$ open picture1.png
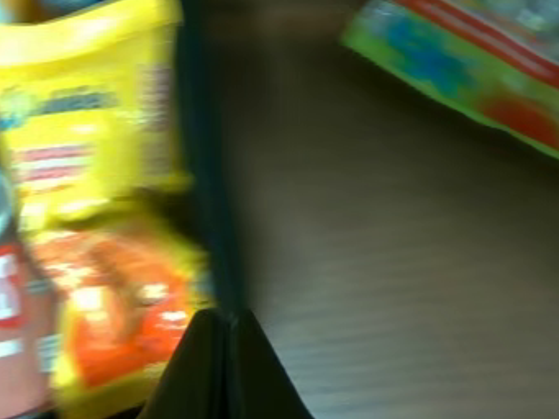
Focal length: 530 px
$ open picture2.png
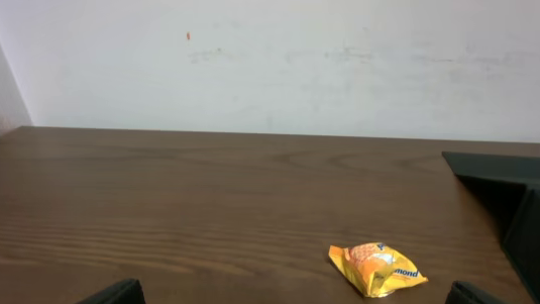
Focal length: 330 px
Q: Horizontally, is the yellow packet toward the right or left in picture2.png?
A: right
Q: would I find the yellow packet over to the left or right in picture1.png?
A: left
